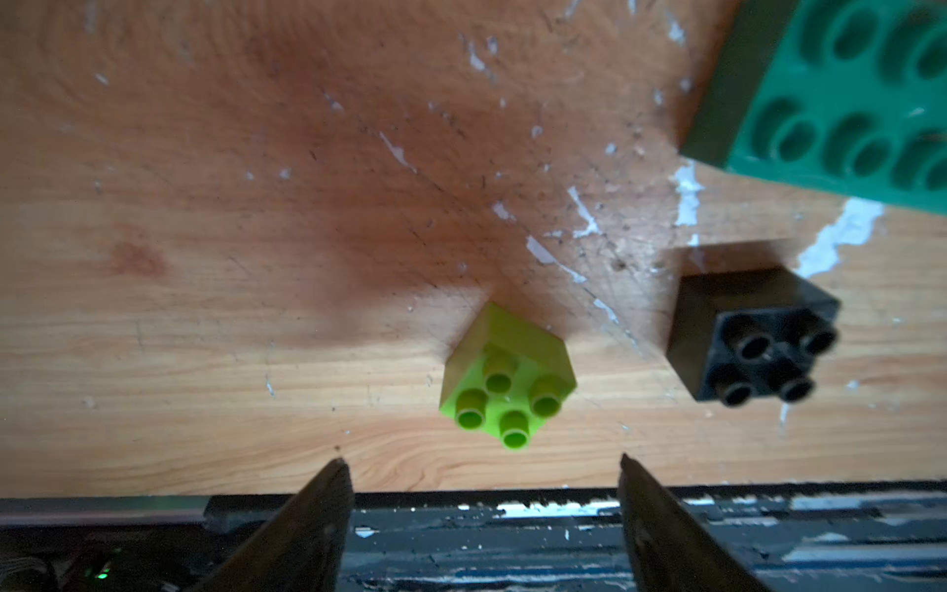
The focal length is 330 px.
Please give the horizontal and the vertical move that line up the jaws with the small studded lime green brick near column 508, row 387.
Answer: 0.3 inches right, 0.9 inches up
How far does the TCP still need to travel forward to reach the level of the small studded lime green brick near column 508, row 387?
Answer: 0.4 inches
